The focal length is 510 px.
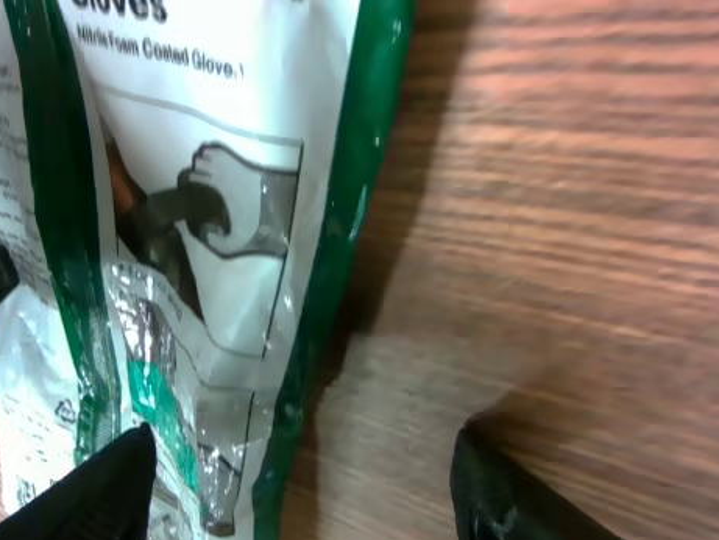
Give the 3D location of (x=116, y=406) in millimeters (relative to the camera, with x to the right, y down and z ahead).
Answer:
(-65, 37, 129)

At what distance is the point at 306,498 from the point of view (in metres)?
0.13

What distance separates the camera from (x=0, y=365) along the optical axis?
15.9 cm

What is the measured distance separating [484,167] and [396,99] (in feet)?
0.06

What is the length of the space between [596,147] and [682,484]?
0.176 feet

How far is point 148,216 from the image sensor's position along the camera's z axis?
3.66 inches

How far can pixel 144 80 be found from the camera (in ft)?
0.26

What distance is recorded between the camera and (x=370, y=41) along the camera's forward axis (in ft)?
0.22

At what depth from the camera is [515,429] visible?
3.64 inches

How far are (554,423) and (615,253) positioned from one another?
3.1 centimetres

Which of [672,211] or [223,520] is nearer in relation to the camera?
[672,211]

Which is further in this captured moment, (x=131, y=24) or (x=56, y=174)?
(x=56, y=174)

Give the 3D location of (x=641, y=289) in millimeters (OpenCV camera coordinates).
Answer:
(39, 3, 75)

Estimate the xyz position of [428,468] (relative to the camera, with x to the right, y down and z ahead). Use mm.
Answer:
(14, 40, 105)

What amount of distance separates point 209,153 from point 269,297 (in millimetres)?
25

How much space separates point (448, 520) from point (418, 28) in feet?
0.31

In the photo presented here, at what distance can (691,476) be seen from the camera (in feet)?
0.27

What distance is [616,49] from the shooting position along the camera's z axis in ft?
0.22

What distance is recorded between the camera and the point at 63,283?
12.0 centimetres

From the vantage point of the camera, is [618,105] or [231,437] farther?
[231,437]
